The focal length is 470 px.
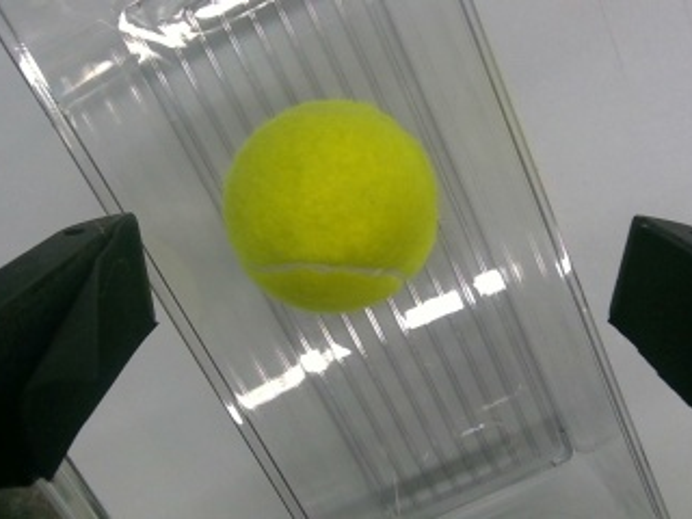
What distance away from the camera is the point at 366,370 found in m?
0.204

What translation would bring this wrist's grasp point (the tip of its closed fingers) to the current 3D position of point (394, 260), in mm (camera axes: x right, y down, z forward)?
(5, 5, 21)

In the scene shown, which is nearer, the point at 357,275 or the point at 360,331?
the point at 357,275

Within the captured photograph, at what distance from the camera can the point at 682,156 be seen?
0.185m

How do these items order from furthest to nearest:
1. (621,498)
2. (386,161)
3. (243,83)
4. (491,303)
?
(621,498) → (491,303) → (243,83) → (386,161)

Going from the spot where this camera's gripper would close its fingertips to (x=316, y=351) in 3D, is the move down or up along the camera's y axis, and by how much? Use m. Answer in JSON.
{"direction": "down", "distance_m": 0.044}

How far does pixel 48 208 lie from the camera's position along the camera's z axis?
188 millimetres

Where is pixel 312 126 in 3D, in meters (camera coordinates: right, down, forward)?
(-0.009, -0.035, 0.124)

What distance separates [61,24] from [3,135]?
0.156 feet

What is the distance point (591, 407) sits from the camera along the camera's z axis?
210 mm

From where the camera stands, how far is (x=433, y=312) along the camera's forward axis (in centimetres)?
19.8

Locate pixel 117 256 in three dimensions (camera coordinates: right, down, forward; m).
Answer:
(-0.037, -0.001, 0.077)

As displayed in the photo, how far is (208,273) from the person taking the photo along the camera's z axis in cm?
19.4

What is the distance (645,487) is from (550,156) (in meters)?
0.167

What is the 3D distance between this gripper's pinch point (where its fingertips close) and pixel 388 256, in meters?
0.020

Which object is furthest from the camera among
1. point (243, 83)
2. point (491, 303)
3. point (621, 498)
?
point (621, 498)

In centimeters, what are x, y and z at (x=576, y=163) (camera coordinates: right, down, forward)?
(9.3, -3.9, 18.5)

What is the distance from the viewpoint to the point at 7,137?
182 mm

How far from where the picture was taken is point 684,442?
21.4cm

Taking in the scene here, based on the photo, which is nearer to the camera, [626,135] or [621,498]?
[626,135]

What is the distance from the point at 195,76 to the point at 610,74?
0.159 metres

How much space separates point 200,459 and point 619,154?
0.726 feet

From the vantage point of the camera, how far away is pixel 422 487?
217 millimetres

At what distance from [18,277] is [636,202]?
20.8 centimetres

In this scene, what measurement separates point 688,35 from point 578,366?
0.140 m

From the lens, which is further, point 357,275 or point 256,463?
point 256,463

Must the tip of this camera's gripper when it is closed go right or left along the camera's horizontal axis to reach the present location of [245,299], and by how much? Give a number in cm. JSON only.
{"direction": "left", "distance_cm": 5.0}
